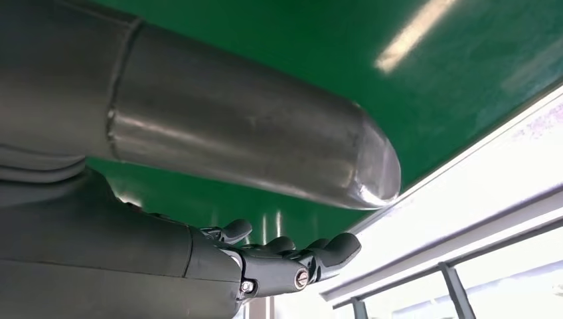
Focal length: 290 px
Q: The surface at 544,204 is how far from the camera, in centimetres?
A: 197.6 centimetres
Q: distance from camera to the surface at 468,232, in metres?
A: 2.315 metres
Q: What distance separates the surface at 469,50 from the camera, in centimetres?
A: 44.7 centimetres
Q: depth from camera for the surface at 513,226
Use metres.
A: 2.077 metres
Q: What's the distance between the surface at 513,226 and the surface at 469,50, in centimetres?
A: 225.0 centimetres
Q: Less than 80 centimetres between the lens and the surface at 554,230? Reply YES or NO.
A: NO
